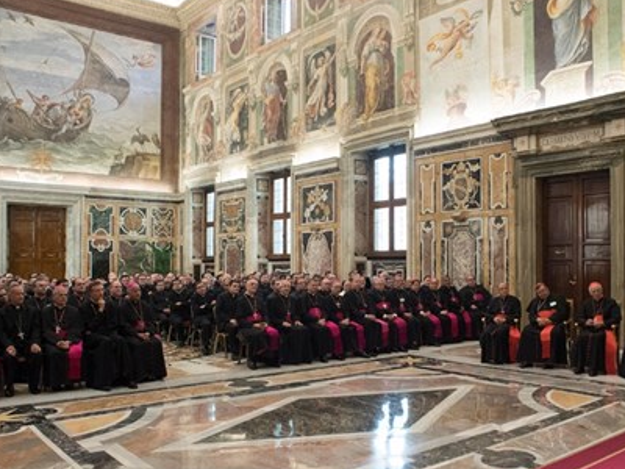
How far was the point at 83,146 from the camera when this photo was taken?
61.9ft

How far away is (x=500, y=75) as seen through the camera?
11.2 meters

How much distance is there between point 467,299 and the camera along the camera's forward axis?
11.2 metres

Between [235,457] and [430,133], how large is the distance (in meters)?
9.37

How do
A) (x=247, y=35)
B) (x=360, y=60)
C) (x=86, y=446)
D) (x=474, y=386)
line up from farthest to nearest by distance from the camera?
(x=247, y=35), (x=360, y=60), (x=474, y=386), (x=86, y=446)

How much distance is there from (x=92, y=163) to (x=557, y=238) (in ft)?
47.4

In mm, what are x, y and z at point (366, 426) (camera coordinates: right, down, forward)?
(503, 1777, 5341)

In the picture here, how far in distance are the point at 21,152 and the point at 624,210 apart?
1630cm

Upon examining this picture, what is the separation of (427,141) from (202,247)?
33.5 ft

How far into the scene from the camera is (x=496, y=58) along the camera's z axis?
11.3 m

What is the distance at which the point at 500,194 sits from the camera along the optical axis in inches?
434

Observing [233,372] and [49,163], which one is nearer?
[233,372]

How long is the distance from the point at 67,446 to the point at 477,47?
398 inches

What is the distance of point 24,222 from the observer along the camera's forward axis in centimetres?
1790

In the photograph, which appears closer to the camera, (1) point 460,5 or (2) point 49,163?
(1) point 460,5

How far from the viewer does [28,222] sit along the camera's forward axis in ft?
58.9

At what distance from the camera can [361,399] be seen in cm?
644

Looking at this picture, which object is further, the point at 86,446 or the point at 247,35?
the point at 247,35

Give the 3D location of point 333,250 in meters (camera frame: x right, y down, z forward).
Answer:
(0.54, 0.42, 14.49)

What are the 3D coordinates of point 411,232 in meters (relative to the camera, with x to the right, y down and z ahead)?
(2.17, -0.04, 12.68)

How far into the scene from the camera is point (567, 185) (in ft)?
33.6

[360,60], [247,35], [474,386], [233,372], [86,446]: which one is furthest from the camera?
[247,35]

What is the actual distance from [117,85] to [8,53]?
314cm
